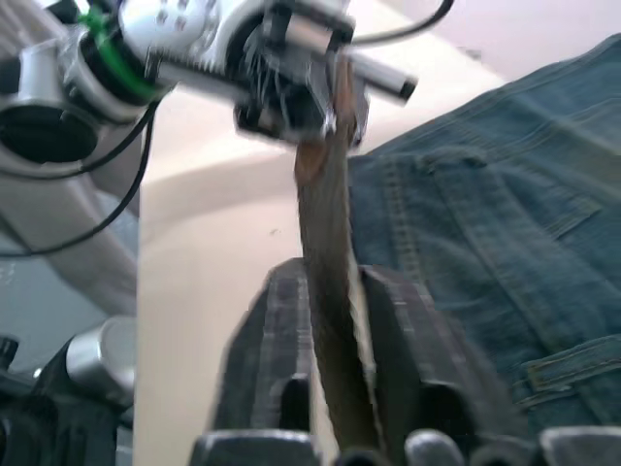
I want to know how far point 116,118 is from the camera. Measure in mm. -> roughly 279 mm
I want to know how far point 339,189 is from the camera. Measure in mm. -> roughly 96 mm
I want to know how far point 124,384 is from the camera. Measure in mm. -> roughly 366 mm
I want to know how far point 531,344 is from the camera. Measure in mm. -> roughly 186 mm
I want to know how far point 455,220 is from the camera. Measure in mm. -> roughly 259 mm
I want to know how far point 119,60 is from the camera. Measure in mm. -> roughly 242 mm
